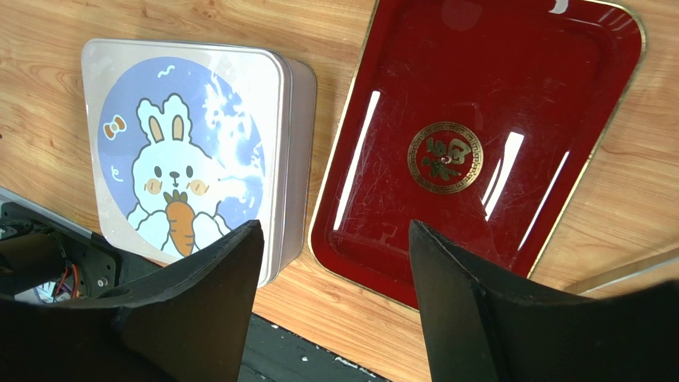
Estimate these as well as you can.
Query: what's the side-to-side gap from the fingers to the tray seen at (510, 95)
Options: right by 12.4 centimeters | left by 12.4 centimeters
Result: right by 12.4 centimeters
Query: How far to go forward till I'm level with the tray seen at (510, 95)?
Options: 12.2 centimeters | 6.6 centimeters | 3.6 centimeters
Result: 12.2 centimeters
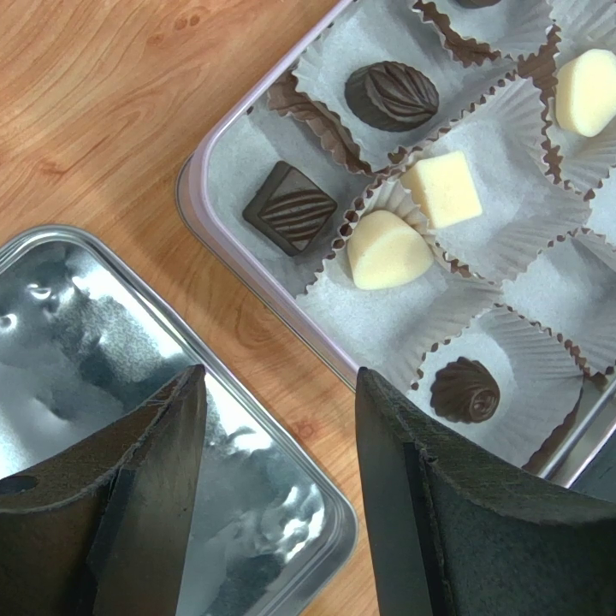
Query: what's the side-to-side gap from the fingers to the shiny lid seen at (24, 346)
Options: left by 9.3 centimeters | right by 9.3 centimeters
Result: left by 9.3 centimeters
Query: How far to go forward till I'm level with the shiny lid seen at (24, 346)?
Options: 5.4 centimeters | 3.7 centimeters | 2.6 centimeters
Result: 3.7 centimeters
